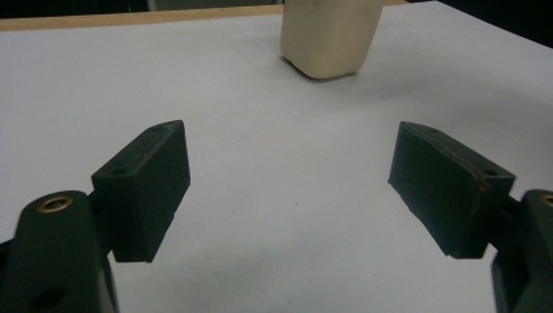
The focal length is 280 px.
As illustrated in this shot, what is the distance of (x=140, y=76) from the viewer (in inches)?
10.85

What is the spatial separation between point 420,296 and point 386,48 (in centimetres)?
34.7

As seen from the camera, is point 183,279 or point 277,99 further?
point 277,99

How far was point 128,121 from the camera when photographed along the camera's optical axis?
0.227 m

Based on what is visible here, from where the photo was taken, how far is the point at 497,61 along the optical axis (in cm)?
42.0

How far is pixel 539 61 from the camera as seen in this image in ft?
1.446

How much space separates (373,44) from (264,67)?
0.614 ft

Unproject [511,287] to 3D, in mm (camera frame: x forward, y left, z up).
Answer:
(67, -56, -31)

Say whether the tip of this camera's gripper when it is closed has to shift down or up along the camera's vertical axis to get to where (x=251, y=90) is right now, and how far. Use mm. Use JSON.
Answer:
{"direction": "up", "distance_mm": 61}

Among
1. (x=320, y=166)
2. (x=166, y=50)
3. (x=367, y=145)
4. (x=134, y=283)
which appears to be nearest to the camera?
(x=134, y=283)

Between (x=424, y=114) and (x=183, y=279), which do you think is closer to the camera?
(x=183, y=279)

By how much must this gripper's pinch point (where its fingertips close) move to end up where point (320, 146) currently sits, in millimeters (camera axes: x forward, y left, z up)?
(126, -31, 4)

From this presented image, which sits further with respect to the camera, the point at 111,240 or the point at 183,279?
the point at 183,279

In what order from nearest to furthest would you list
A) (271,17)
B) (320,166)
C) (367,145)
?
(320,166) < (367,145) < (271,17)

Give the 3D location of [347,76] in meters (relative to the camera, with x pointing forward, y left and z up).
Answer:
(0.328, -0.082, 0.093)

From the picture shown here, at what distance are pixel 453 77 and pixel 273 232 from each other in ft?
1.090

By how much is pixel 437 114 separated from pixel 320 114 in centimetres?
13.0

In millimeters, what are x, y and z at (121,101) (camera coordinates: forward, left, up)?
(245, 135, 48)

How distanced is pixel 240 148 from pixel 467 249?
0.167 metres

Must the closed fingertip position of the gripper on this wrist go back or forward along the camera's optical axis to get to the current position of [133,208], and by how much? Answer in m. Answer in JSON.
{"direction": "back", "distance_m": 0.036}

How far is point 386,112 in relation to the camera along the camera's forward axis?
0.927ft

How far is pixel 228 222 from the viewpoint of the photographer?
173mm

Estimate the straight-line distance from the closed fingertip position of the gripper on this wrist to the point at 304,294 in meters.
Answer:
0.088

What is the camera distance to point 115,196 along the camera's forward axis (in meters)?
0.071

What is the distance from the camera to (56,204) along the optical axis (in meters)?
0.069

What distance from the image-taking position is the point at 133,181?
2.75 inches

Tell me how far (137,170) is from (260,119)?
0.183 meters
